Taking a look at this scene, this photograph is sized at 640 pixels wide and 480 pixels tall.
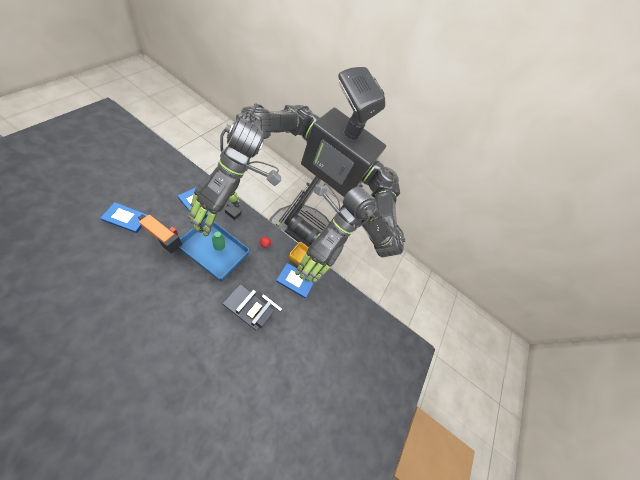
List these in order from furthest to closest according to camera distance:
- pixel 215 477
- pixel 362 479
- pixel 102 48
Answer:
pixel 102 48 → pixel 362 479 → pixel 215 477

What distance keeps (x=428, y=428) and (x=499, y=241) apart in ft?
4.214

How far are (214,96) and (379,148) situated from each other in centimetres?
203.0

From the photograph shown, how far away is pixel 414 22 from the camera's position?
46.99 inches

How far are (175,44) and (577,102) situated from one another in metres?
2.807

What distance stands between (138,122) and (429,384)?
2408mm

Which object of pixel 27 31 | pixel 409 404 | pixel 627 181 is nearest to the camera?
pixel 409 404

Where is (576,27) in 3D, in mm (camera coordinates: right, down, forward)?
(981, -813, 949)

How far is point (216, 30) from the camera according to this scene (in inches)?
71.67

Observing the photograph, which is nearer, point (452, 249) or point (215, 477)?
point (215, 477)

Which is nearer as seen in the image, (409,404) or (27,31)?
(409,404)

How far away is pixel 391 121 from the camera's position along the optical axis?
1.574 meters

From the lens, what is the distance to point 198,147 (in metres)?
2.151

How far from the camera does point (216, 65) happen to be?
2045 mm

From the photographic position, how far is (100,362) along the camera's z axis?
2.469 ft

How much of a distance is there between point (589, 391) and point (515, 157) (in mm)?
1693

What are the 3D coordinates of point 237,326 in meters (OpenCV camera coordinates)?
(-0.300, 0.315, 0.904)

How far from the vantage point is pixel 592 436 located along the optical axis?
1.526 metres

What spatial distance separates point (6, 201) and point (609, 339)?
3396mm

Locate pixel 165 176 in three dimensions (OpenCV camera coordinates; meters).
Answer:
(-0.671, -0.276, 1.078)

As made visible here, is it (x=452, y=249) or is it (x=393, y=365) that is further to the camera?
(x=452, y=249)

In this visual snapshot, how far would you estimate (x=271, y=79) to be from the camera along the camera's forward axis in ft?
6.062

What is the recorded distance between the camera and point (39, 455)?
25.19 inches
